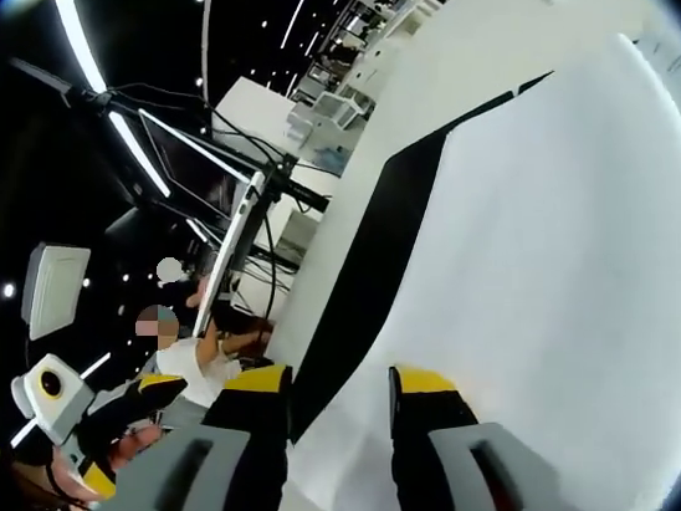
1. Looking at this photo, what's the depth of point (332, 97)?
Close to 266.7 cm.
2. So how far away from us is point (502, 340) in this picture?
8.6 cm or so.
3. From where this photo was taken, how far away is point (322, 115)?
Approximately 302.0 cm.
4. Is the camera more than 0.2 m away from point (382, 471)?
no
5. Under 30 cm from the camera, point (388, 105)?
no
